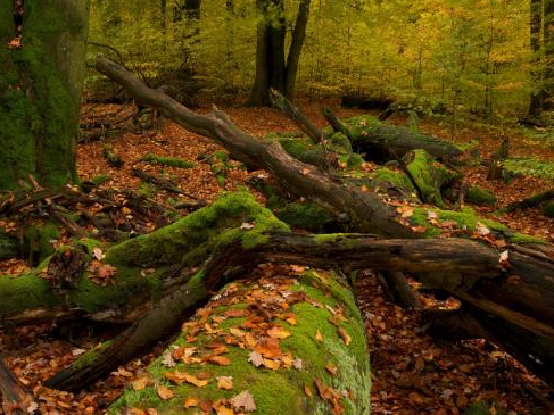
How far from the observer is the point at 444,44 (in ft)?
43.0

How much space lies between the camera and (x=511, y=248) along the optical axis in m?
3.67

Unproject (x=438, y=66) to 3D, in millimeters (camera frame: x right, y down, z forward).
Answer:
(4738, -4142, 13326)

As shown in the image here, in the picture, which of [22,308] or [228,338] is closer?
[228,338]

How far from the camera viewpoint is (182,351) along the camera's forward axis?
272cm

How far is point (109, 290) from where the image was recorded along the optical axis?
4295 mm

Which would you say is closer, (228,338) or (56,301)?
(228,338)

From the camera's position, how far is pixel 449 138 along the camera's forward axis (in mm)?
16210

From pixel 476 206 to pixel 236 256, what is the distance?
7.54m

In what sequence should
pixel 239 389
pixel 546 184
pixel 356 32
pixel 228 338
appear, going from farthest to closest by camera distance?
1. pixel 356 32
2. pixel 546 184
3. pixel 228 338
4. pixel 239 389

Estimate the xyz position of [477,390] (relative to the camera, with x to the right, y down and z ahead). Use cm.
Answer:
(189, 172, 440)

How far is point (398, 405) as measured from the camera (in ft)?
13.7

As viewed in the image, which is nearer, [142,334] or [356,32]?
[142,334]

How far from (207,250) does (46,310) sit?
1.57 metres

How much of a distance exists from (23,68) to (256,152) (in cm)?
351

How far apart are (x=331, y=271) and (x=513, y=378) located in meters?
2.26

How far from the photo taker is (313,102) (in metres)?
22.4

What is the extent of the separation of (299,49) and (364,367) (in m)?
16.3

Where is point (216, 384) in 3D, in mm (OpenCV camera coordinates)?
(-307, 900, 2359)

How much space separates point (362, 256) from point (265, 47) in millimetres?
15873

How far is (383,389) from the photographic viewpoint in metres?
4.37

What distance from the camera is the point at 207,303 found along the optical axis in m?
3.64

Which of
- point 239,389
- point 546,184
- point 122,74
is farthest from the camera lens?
point 546,184
